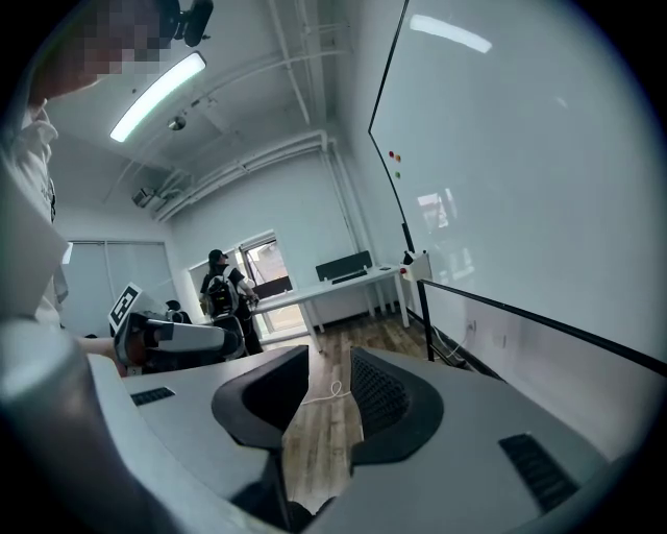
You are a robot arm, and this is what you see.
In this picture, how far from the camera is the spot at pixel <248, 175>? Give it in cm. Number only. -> 227.9
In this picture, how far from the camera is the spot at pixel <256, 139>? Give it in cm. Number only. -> 203.7
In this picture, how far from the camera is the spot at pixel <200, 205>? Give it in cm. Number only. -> 235.2
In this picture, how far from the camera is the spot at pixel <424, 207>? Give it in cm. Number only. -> 55.4
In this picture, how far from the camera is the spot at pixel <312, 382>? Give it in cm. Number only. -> 134.9
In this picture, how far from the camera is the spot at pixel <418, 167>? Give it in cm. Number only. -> 48.9
